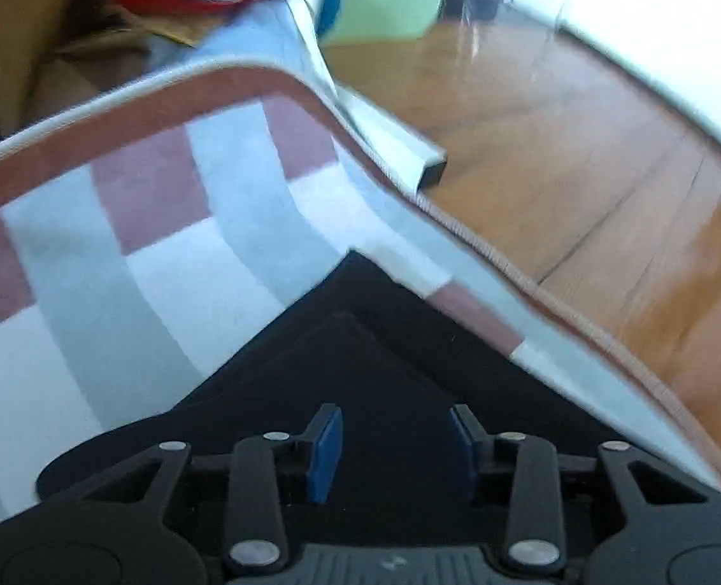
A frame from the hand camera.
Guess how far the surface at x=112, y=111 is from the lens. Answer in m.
It's roughly 0.274 m from the lens.

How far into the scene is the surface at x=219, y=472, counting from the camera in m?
It's roughly 0.092 m from the lens.

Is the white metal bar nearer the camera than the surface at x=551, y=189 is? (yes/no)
Yes

